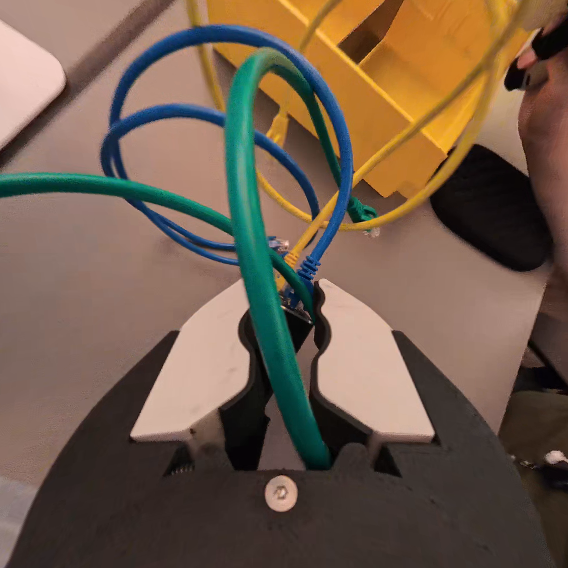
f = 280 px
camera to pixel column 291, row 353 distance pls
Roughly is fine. About 6cm
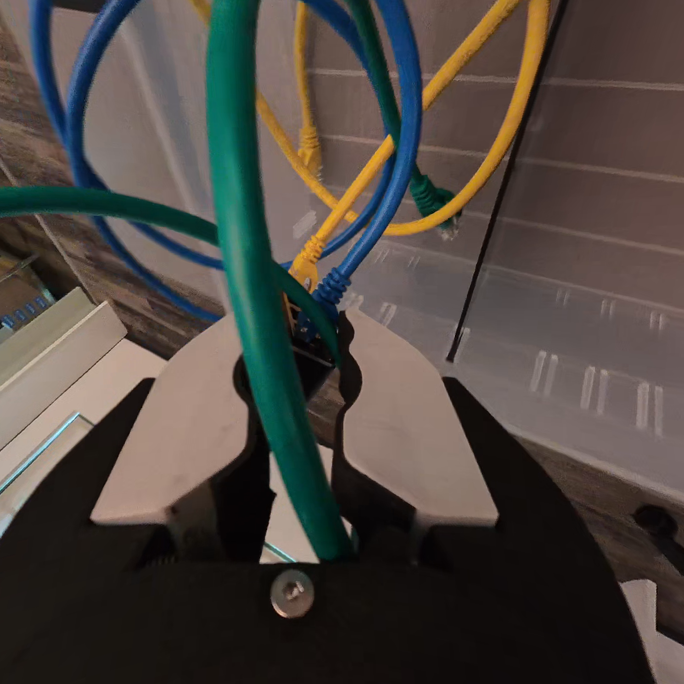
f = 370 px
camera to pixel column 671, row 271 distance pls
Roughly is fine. About 21cm
